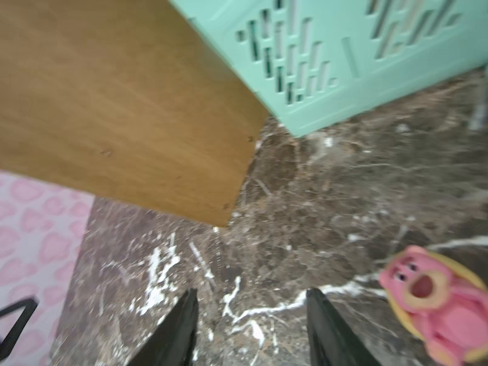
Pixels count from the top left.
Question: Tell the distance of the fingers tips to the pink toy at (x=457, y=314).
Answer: 11.9 cm

